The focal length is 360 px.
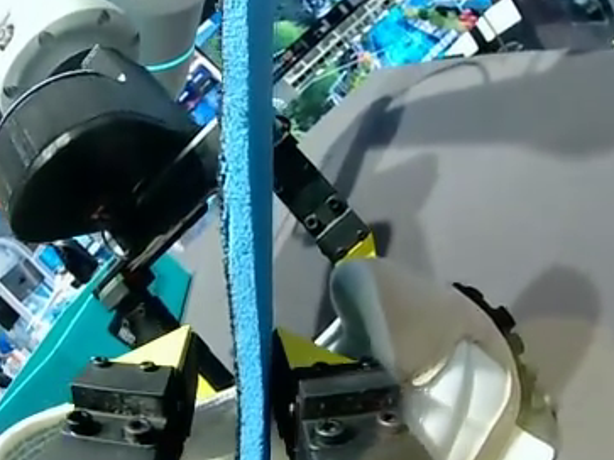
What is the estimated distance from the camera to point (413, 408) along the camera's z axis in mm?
84

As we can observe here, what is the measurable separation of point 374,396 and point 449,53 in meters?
2.639

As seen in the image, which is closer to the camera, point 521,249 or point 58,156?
point 58,156

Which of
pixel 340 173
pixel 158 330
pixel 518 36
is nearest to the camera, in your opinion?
pixel 158 330

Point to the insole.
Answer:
[251, 134]

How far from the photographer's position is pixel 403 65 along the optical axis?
0.655 metres

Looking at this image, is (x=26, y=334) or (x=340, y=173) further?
(x=26, y=334)

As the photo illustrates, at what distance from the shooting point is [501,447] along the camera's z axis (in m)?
0.094

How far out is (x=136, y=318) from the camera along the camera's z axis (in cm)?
16.9

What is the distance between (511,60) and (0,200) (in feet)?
1.575

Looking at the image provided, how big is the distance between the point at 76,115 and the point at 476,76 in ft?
1.461

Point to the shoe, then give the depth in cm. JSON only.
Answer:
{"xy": [450, 389], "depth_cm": 8.6}

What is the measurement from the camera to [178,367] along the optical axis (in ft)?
0.285

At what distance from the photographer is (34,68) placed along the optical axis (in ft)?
0.414

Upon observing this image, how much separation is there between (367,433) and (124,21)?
0.701 ft

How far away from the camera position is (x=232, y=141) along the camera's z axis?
0.223 ft

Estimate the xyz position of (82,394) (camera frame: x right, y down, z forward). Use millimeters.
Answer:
(-52, 42, 67)

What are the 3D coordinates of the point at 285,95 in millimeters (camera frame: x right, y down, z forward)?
(-128, -869, 2210)

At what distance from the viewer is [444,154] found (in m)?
0.339
